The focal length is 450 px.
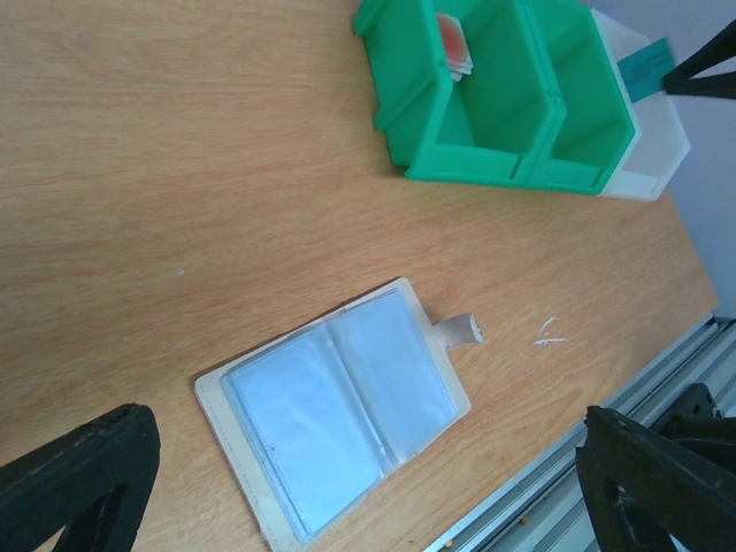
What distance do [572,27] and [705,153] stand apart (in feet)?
1.000

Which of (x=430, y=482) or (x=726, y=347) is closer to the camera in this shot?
(x=430, y=482)

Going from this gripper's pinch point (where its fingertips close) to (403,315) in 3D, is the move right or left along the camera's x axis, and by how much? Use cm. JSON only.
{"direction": "right", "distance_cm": 2.6}

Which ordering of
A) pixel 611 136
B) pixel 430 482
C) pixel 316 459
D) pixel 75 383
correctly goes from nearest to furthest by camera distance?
pixel 75 383 < pixel 316 459 < pixel 430 482 < pixel 611 136

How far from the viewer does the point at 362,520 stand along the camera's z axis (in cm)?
25.5

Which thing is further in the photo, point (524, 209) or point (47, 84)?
point (524, 209)

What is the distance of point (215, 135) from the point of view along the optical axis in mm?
277

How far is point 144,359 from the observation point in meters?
0.221

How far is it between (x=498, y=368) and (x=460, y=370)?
0.040 metres

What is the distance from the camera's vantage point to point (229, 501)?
22.2 cm

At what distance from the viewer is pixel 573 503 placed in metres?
0.346

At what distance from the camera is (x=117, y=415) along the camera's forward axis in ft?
0.277

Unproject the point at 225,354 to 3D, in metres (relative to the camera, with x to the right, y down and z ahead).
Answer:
(-0.075, 0.044, 0.242)

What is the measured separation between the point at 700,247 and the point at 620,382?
32.4 cm

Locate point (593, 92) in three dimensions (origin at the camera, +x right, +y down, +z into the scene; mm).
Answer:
(222, -174, 432)

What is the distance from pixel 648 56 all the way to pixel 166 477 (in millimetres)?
537

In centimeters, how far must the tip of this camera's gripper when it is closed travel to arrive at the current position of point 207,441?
16.1

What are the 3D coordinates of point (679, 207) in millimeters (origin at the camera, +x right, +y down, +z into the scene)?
(442, -91, 626)

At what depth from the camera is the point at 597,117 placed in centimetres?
43.1

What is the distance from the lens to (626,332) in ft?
1.489

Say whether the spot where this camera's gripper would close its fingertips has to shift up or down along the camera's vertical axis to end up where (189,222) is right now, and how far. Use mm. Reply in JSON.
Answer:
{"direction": "up", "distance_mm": 62}

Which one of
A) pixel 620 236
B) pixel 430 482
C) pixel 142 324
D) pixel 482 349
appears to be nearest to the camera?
pixel 142 324

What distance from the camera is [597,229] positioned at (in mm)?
482

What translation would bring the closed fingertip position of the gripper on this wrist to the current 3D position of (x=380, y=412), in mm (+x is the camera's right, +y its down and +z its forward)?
(9, 51, 179)

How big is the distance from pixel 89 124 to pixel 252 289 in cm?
12.3

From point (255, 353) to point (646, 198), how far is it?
1.532 feet

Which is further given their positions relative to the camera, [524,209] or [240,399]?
[524,209]
